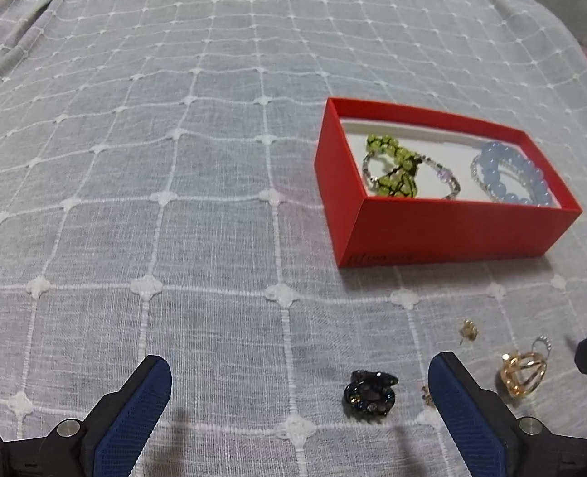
<question>Tell me how much more distant the surface at (492,315) is than the surface at (446,394). No need to be exact. Tell me briefly.</question>
<answer>Looks like 9 centimeters.</answer>
<question>Does the surface at (418,330) fall at a range of less than 10 centimeters from the camera? Return a boolean.</question>
<answer>False</answer>
<question>I'd like the distance from the camera to the surface at (480,475). No need to be exact. Tell me briefly.</question>
<answer>It's about 6 centimeters away.</answer>
<question>Identify whichever of the surface at (134,336) and the surface at (172,455) lies farther from the camera. Tell me briefly.</question>
<answer>The surface at (134,336).</answer>
<question>What's the depth of the surface at (84,201) in this frame? No need to be exact. Tell me briefly.</question>
<answer>Its depth is about 20 centimeters.</answer>
<question>If you measured straight from the surface at (492,315) to the surface at (446,394) with a ruler, what would you get? No need to be exact. Tell me briefly.</question>
<answer>Straight line: 12 centimeters.</answer>
<question>Between the surface at (418,330) and the surface at (84,201), what's the distance? No need to be exact. Tell me briefly.</question>
<answer>It comes to 23 centimeters.</answer>
